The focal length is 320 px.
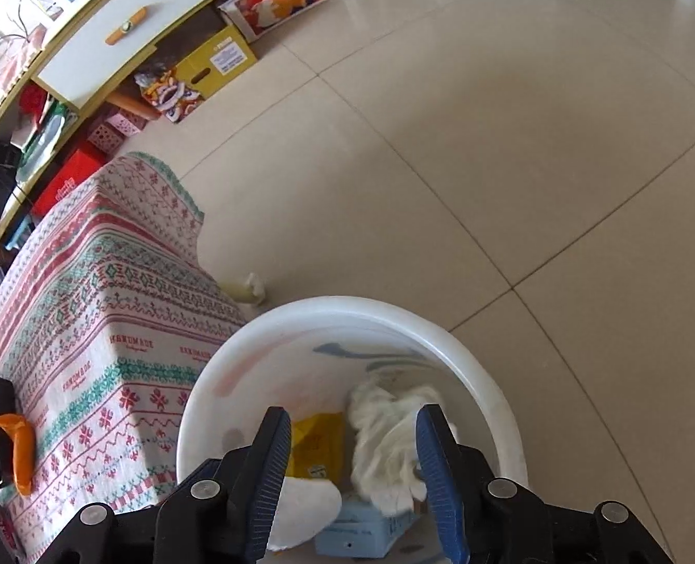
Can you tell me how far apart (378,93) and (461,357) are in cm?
64.7

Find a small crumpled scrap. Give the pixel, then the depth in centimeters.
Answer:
[252,290], 52.3 centimeters

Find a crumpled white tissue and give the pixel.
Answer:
(390, 445)

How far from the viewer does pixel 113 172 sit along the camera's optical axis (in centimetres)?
34.1

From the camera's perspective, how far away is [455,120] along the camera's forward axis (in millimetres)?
575

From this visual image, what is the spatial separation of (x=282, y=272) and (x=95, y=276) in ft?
1.095

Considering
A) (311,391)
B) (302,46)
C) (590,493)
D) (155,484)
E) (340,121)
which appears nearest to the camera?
(155,484)

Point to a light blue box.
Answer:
(358, 530)

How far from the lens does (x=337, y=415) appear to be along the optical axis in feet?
0.948

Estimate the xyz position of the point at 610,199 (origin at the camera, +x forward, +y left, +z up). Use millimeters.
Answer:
(443, -401, 134)

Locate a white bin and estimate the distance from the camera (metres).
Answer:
(353,305), 0.181 metres

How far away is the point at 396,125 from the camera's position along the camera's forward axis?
610 mm

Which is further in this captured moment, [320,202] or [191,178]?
[191,178]

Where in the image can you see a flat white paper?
(304, 512)

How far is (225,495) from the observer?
0.070 meters

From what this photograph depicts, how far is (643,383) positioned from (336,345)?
424 mm

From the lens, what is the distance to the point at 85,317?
0.265 metres

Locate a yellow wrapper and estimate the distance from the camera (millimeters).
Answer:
(320, 445), 266 millimeters

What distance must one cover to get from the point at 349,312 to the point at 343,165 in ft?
1.600

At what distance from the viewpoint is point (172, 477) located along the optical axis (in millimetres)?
202

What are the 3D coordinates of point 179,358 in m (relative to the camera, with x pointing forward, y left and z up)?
(0.275, 0.140, -0.062)

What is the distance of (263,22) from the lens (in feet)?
2.701

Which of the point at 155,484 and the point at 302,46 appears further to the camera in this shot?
the point at 302,46
